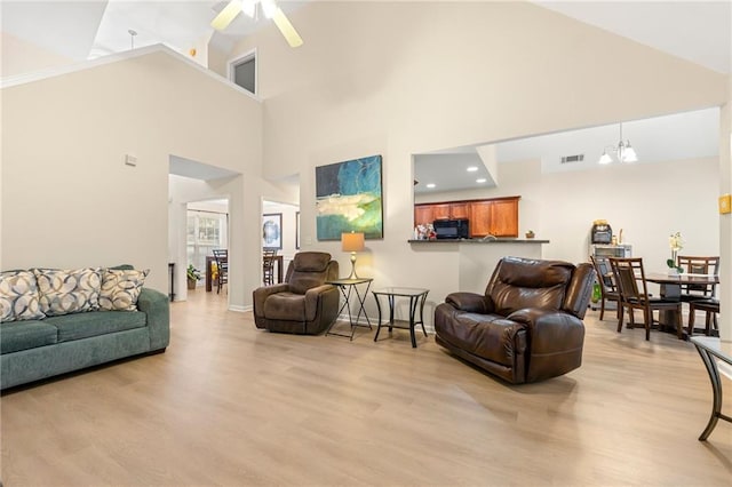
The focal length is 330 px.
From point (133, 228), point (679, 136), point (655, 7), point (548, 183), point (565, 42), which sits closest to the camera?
point (655, 7)

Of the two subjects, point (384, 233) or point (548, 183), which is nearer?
point (384, 233)

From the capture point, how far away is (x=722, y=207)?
2785 mm

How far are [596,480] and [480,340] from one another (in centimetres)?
118

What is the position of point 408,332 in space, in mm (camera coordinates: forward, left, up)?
(4242, -557, -1151)

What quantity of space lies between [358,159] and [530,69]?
2307 mm

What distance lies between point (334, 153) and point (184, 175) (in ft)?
8.54

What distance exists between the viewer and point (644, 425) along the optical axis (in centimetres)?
197

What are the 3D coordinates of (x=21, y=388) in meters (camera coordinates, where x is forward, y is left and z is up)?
(2.45, 2.59, -1.09)

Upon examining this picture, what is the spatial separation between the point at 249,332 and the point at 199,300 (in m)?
3.00

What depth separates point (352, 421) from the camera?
6.62 ft

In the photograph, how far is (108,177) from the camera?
3766 millimetres

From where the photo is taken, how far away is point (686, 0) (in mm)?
2408

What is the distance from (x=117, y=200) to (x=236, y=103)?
2.43 metres

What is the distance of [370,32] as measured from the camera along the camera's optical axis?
4.65 m

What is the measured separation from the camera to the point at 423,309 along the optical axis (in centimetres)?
420

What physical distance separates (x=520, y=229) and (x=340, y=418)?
6.26 m

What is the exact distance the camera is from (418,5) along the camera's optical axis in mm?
4281

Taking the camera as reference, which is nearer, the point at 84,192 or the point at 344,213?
the point at 84,192

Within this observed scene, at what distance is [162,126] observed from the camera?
14.2ft

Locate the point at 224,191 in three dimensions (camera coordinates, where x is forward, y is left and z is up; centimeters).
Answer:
(564, 244, 90)

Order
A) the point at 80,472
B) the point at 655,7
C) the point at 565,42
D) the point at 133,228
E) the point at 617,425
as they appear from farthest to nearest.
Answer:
1. the point at 133,228
2. the point at 565,42
3. the point at 655,7
4. the point at 617,425
5. the point at 80,472

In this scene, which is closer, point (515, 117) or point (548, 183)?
point (515, 117)
